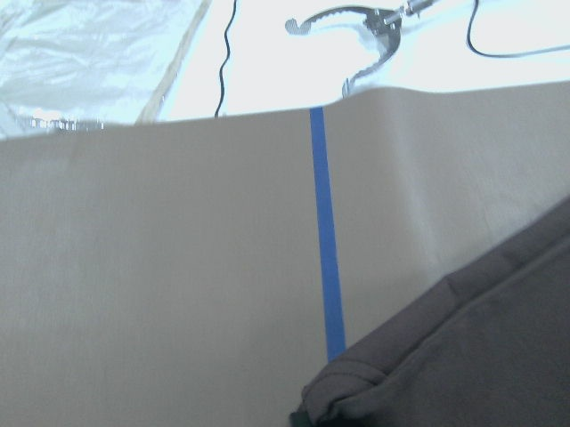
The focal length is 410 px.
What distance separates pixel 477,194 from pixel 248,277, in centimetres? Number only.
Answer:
15
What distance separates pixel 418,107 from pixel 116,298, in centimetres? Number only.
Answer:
25
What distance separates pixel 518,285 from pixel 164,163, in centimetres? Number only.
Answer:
25
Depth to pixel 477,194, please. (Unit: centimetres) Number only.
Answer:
26
